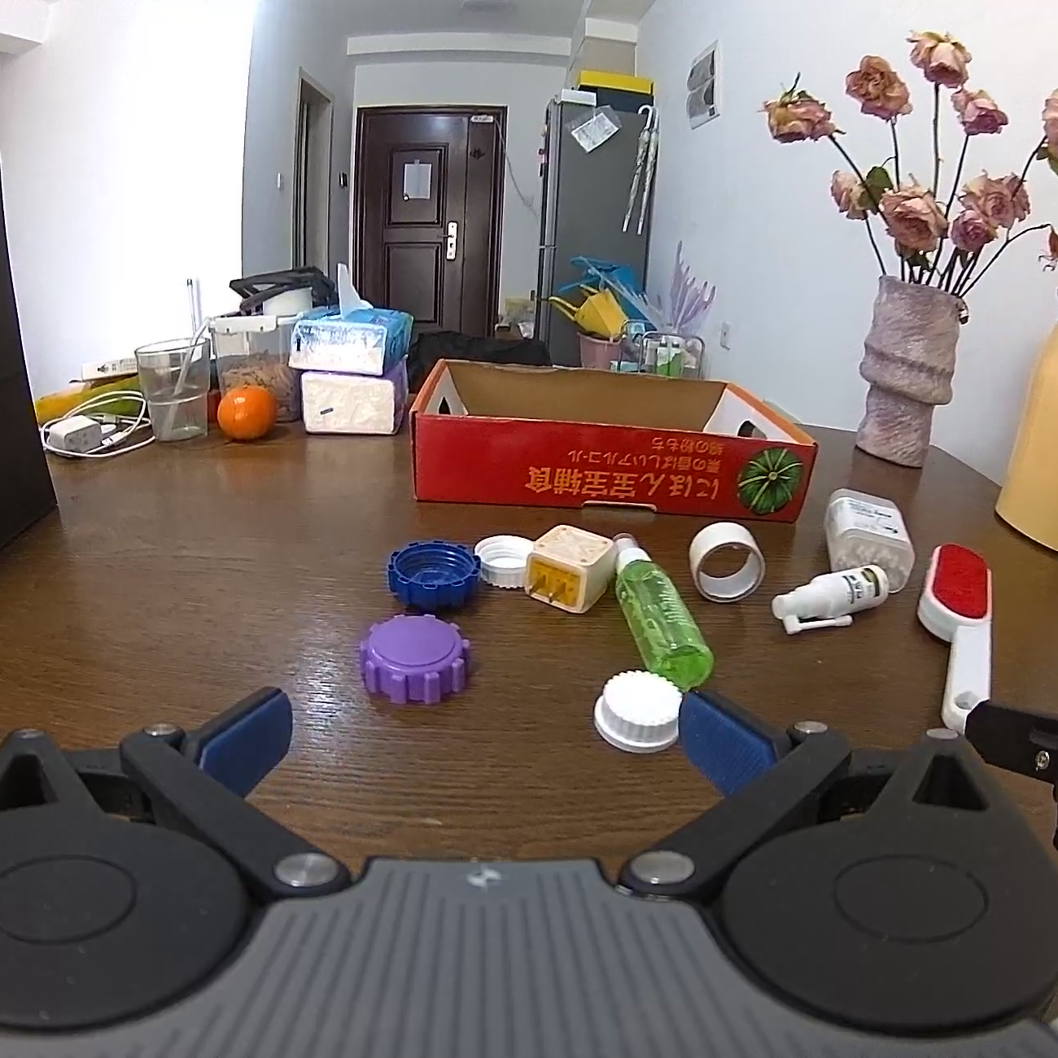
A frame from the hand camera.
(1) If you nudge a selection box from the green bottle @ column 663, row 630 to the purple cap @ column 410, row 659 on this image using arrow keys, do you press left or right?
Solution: left
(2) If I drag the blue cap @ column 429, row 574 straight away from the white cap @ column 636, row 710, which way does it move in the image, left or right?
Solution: left
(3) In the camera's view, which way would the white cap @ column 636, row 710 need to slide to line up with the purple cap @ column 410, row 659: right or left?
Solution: left
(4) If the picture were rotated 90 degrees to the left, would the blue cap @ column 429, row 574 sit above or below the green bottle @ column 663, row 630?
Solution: below
